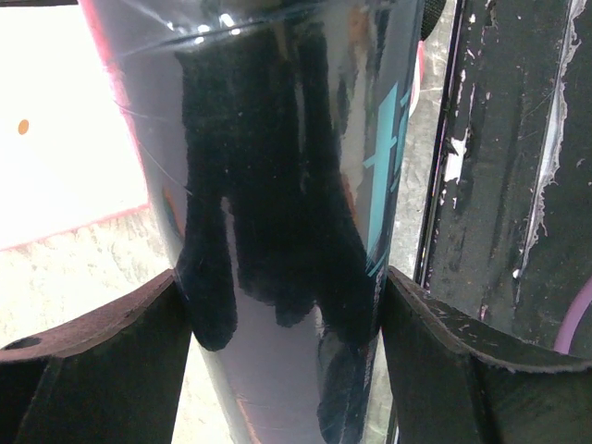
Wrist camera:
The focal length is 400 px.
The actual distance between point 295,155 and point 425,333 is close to 4.9 cm.
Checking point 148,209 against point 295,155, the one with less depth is point 295,155.
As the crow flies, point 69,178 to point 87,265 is 7.1 cm.
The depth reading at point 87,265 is 31.9 cm.
